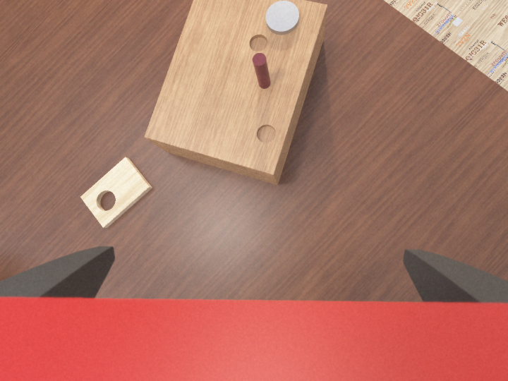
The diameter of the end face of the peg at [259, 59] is 1.3 cm.
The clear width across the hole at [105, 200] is 2.5 cm.
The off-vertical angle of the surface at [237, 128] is 90 degrees.
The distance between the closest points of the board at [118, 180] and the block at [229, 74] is 4.2 cm.
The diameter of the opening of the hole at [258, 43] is 2.0 cm.
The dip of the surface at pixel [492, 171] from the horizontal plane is 0 degrees.
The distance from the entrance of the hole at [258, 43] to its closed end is 0.6 cm.
